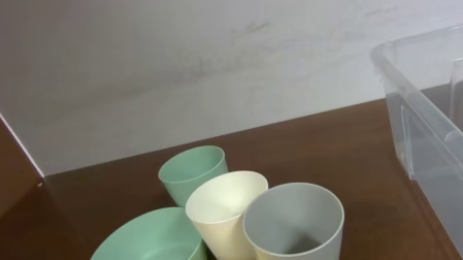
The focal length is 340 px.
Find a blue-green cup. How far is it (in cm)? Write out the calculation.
Location: (198, 164)
Endpoints: (167, 190), (219, 148)
Size in pixels = sqrt((219 - 167)^2 + (190 - 148)^2) = 67 px
Physical size ≈ 7.7 cm
Depth = focal length * physical size / size in pixels = 340 * 7.7 / 67 = 39.1 cm
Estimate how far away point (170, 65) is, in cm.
58.3
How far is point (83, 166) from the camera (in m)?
0.696
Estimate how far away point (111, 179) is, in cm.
60.9
